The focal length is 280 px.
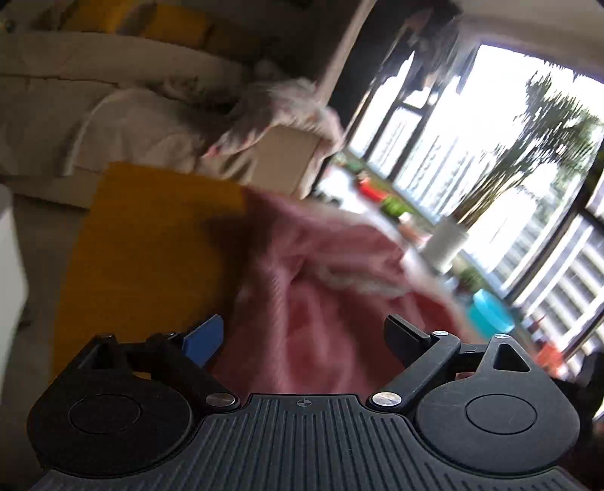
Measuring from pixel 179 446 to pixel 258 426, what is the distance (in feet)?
0.06

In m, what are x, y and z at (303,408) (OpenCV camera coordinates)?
(0.000, 0.037, 0.060)

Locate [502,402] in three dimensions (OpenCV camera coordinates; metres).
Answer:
(0.050, 0.038, 0.050)

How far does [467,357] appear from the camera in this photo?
0.08 m

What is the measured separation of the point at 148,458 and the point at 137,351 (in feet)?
0.17

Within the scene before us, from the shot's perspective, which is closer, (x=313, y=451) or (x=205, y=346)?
(x=313, y=451)

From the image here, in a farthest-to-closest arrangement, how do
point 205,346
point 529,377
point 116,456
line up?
point 205,346 → point 529,377 → point 116,456

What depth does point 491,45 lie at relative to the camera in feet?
5.07

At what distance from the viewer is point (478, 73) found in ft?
5.66

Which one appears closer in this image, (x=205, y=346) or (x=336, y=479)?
(x=336, y=479)

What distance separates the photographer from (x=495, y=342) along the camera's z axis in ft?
0.27

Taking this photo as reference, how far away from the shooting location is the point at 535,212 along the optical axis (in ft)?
5.06

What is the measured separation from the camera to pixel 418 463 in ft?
0.13

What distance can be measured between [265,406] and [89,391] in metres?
0.05

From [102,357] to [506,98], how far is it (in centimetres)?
255.2

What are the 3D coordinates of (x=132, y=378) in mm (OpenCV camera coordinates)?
(-47, 35, 61)

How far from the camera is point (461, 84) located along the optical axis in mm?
1912

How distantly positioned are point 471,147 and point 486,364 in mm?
2546

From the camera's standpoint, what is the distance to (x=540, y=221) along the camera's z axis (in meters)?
1.52

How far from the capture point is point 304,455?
0.04m

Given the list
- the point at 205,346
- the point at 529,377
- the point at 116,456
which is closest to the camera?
the point at 116,456

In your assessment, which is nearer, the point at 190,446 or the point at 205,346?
the point at 190,446

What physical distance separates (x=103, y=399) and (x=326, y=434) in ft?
0.18
